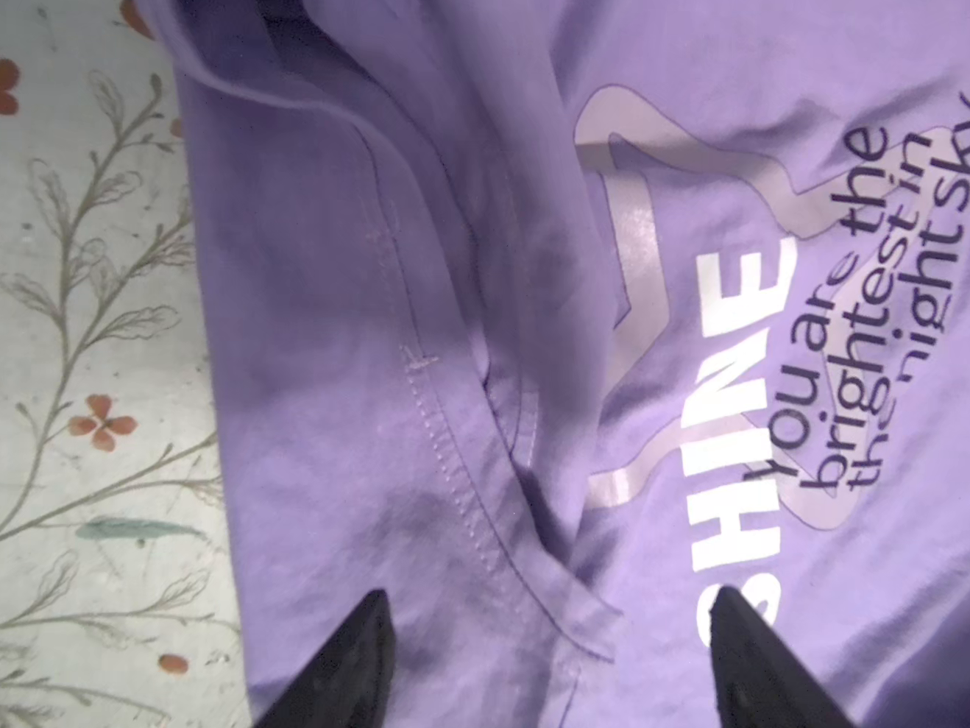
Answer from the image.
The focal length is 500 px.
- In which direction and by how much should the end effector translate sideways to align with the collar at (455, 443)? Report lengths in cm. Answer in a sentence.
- The left-right offset of the collar at (455, 443) with respect to the end effector is 2.6 cm to the left.
